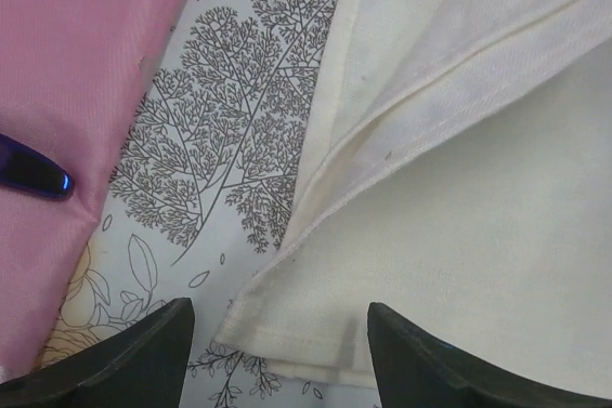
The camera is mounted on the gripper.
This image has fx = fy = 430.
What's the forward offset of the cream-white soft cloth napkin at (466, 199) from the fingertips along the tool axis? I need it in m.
0.055

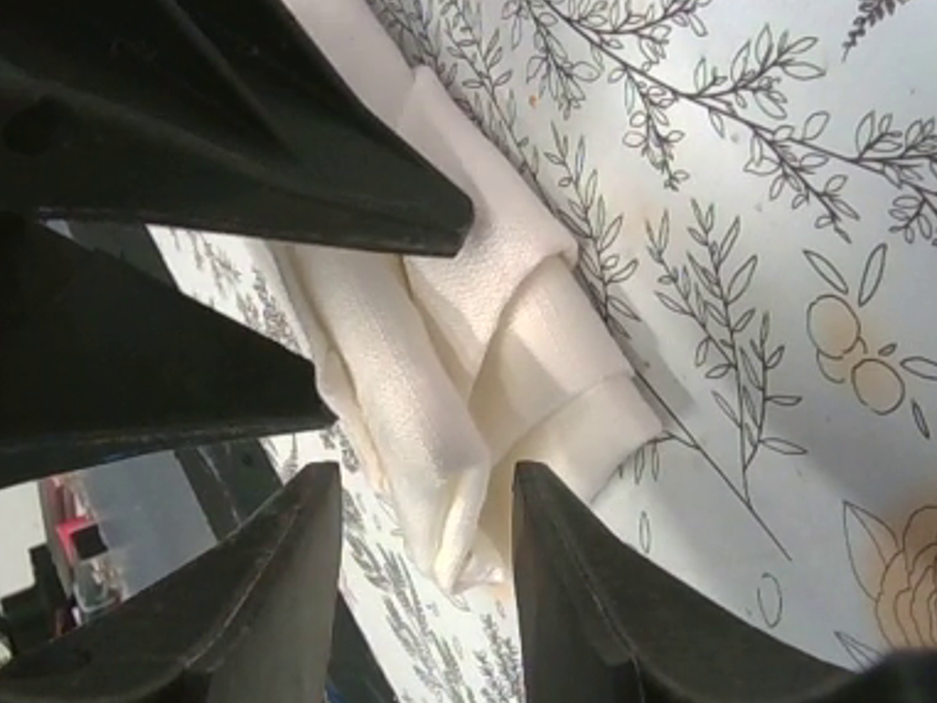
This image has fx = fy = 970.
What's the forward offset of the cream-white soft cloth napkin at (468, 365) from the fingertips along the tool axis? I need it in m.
0.037

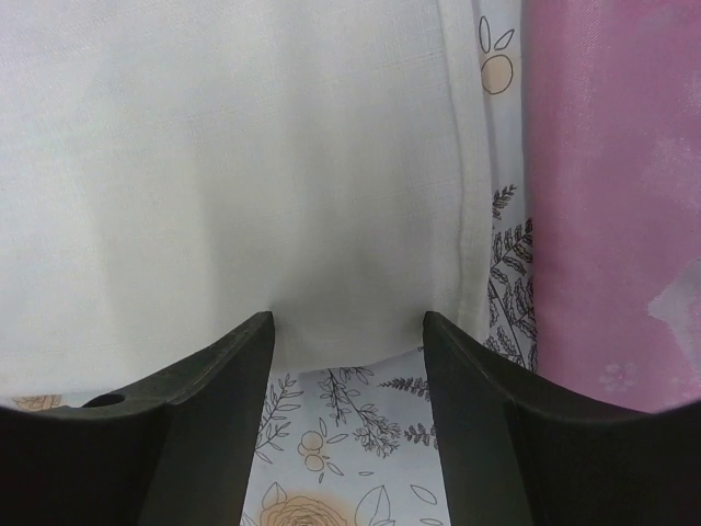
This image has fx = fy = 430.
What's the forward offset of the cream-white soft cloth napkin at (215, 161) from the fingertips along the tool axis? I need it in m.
0.045

